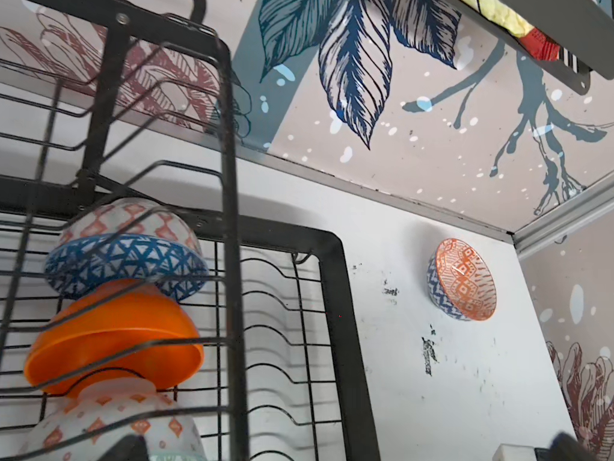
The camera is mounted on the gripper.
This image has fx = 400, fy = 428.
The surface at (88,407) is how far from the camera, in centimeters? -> 25.6 cm
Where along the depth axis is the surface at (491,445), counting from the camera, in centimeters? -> 51.7 cm
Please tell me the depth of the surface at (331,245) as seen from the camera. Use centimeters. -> 46.1 cm
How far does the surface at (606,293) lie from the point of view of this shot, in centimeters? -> 65.9 cm
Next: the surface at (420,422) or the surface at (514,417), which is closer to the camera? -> the surface at (420,422)
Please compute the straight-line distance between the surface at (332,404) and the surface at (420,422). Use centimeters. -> 12.4 cm
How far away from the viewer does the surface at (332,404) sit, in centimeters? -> 43.9 cm
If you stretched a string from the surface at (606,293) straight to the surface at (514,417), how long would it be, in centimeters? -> 28.6 cm
